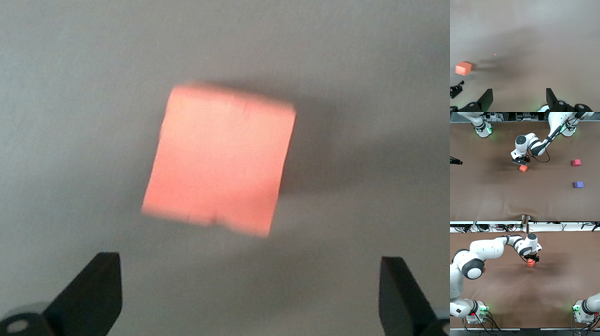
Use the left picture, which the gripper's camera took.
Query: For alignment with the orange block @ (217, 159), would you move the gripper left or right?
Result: Left.
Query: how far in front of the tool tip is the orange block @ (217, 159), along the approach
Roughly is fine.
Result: 4 cm.
